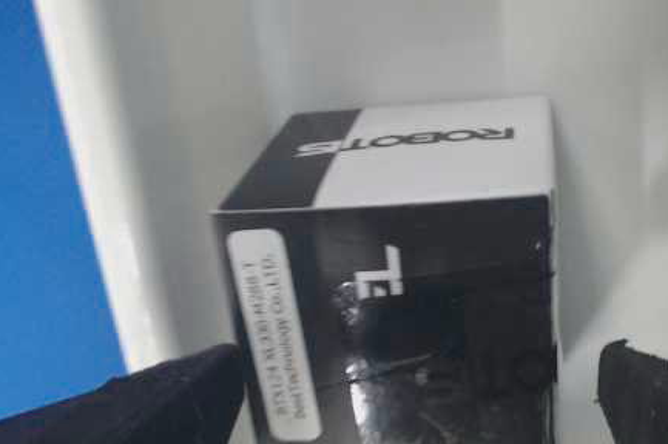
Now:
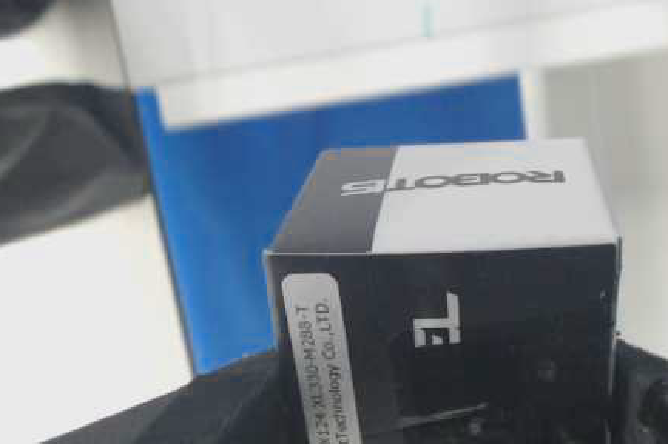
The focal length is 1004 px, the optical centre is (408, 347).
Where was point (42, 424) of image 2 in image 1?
out of view
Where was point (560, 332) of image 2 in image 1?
moved
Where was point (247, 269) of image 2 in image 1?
out of view
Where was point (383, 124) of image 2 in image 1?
out of view
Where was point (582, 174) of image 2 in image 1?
moved
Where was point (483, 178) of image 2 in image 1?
moved
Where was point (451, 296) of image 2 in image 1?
moved
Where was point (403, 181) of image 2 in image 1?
moved
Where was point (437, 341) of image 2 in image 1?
moved
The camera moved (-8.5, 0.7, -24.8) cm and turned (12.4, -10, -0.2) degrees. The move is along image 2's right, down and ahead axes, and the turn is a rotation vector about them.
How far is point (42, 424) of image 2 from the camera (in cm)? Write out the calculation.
In image 1: out of view, so can't triangulate
Depth by eye ≈ 126.1 cm
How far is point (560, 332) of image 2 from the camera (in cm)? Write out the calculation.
In image 1: it moved, so can't triangulate
Depth by eye ≈ 13.2 cm
